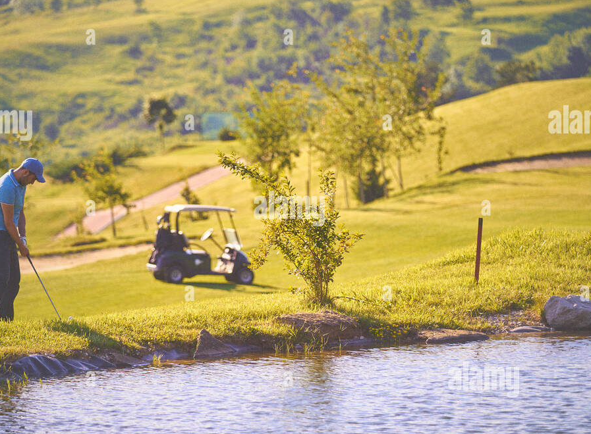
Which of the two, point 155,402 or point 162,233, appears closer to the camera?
point 155,402

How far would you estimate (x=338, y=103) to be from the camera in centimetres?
5697

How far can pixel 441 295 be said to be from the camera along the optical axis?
20.0 meters

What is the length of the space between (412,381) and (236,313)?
5202mm

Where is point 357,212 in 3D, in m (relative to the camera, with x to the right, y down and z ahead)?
(3.08, -0.24, 42.26)

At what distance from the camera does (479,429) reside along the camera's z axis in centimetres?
1181

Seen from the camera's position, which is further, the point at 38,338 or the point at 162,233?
the point at 162,233

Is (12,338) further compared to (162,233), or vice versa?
(162,233)

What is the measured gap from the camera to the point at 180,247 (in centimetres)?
2771

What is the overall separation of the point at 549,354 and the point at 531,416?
13.8 ft

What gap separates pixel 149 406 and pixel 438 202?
107ft

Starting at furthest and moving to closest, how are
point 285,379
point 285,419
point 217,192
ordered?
point 217,192 → point 285,379 → point 285,419

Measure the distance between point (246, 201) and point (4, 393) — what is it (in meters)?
50.9

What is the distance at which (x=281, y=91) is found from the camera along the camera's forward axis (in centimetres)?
5843

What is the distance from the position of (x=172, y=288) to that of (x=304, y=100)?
34783 millimetres

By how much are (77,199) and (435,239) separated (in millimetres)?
54064

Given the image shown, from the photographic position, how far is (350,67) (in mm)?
58702

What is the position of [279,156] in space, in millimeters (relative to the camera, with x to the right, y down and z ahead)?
(-1106, -4081, 57030)

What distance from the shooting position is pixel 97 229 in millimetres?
64200

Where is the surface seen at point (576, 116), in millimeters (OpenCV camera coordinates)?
(23004, -8262, 69856)

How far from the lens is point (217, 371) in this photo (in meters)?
15.5

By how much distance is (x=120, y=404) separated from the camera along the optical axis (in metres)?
13.3

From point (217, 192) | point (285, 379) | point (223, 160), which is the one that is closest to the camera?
point (285, 379)
